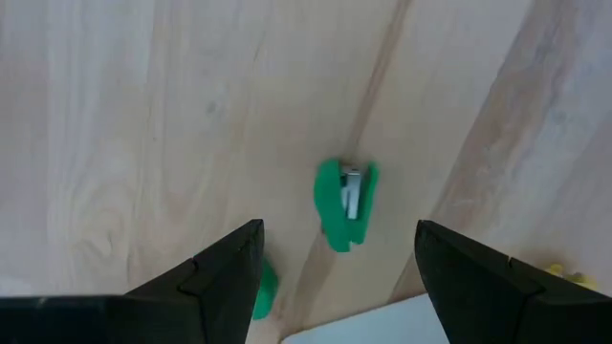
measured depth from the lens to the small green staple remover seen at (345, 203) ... 13 centimeters
